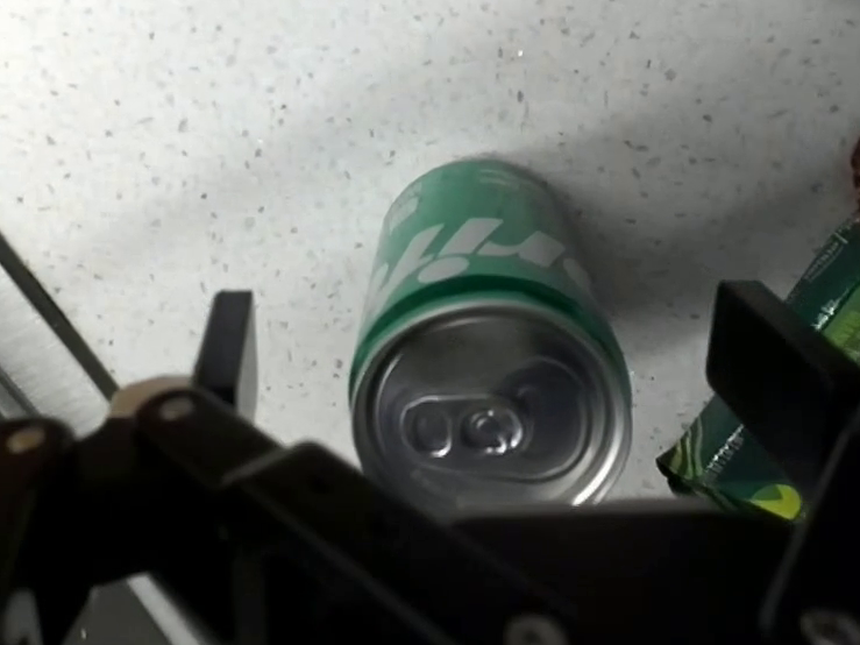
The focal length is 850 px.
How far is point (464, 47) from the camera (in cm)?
24.5
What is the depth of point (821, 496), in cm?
9.0
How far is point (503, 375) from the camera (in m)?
0.169
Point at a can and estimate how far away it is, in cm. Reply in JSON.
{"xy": [489, 385], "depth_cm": 17.0}
